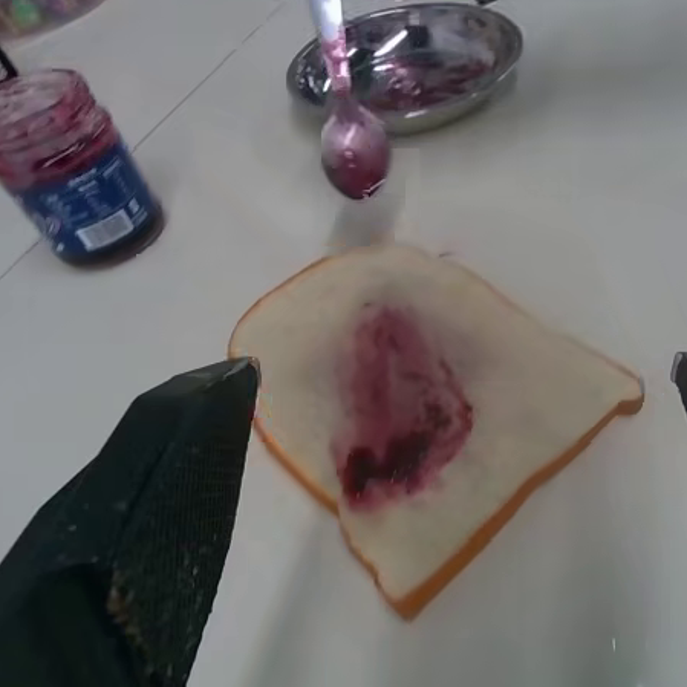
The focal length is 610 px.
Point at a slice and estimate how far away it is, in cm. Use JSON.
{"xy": [435, 429], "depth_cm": 20.6}
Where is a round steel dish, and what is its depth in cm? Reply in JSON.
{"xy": [496, 77], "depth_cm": 33.0}
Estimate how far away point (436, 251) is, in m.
0.277
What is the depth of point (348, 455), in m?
0.205
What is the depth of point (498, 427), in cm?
20.5
